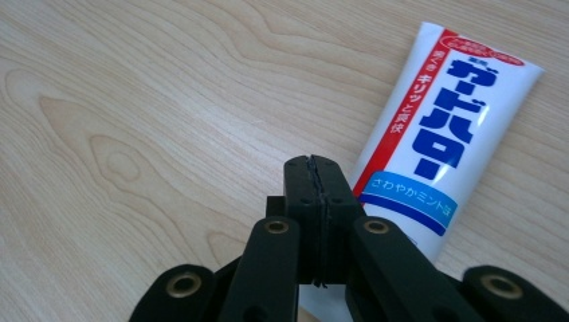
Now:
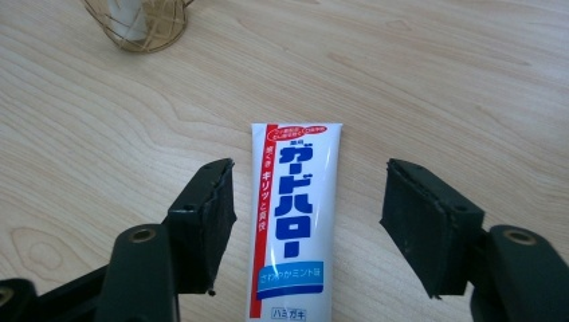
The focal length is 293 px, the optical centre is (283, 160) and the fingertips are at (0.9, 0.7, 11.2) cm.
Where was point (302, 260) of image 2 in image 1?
[436, 188]
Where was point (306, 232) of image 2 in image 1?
[453, 161]
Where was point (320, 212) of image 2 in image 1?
[478, 149]
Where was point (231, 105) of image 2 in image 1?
[335, 18]
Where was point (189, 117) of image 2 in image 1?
[284, 30]
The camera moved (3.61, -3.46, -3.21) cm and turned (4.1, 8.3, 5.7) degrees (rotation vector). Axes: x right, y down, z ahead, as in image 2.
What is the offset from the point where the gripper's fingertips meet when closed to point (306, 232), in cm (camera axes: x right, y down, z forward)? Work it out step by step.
In image 1: (453, 161)
Lens distortion: small
With the camera's turn undone = (453, 161) rotated by (-4.1, -8.3, -5.7) degrees = (401, 167)
Shift in x = 401 - 306 = 95 px
Pixels from centre = 401 - 283 = 118 px
Depth = (focal length × move right - pixels from centre × move ahead) / shift = (293 × 3.61 - 118 × (-3.21)) / 95 = (1057.73 - (-378.78)) / 95 = 1436.51 / 95 = 15.1 cm
Right of the camera = (x - centre x) × depth / focal length = (306 - 283) × 15.1 / 293 = 1.2 cm
Down from the camera = (y - centre y) × depth / focal length = (232 - 160) × 15.1 / 293 = 3.7 cm
From the fingertips = (right, down, depth) - fingertips = (1.2, 3.7, 15.1) - (0.9, 0.7, 11.2) = (0.3, 3.0, 3.9) cm
If I closed now, would that point be between the fingertips? no
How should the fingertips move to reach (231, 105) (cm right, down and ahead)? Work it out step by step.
In image 1: (335, 18)
Lens distortion: small
With the camera's turn undone = (335, 18) rotated by (-4.1, -8.3, -5.7) degrees = (278, 42)
Shift in y = 42 - 105 = -63 px
Pixels from centre = 42 - 160 = -118 px
Depth = (focal length × move down - pixels from centre × move ahead) / shift = (293 × (-3.46) - (-118) × (-3.21)) / (-63) = (-1013.78 - 378.78) / (-63) = -1392.56 / (-63) = 22.1 cm
Right of the camera = (x - centre x) × depth / focal length = (231 - 283) × 22.1 / 293 = -3.9 cm
Down from the camera = (y - centre y) × depth / focal length = (105 - 160) × 22.1 / 293 = -4.1 cm
From the fingertips = (right, down, depth) - fingertips = (-3.9, -4.1, 22.1) - (0.9, 0.7, 11.2) = (-4.8, -4.8, 10.9) cm
If I closed now, would that point be between the fingertips? no
